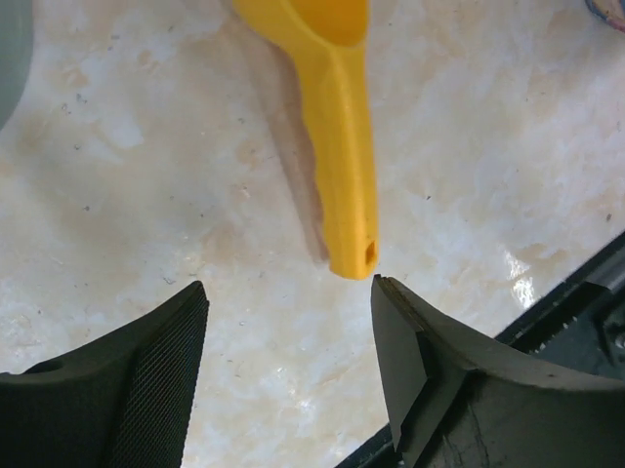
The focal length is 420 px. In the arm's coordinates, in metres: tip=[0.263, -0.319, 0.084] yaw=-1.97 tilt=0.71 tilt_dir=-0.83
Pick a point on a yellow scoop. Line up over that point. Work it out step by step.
Yellow scoop: pixel (316, 28)
Where the gripper would land: (246, 242)
Error right in the picture ≈ 0.017 m
Error up in the picture ≈ 0.091 m
Picture right, in the arm's axes = (cos(yaw), sin(yaw)) = (cos(-1.97), sin(-1.97)) = (-0.389, -0.921)
Picture up, in the arm's axes = (-sin(yaw), cos(yaw)) = (0.921, -0.389)
Move = error right × picture right + error up × picture up = 0.017 × (-0.389, -0.921) + 0.091 × (0.921, -0.389) = (0.077, -0.051) m
Target = tip + move = (0.263, -0.319) + (0.077, -0.051) = (0.340, -0.370) m
Length of the move = √(0.077² + (-0.051)²) = 0.092 m
Lined up to begin with (within 0.02 m)? 0.092 ≥ 0.02, so no
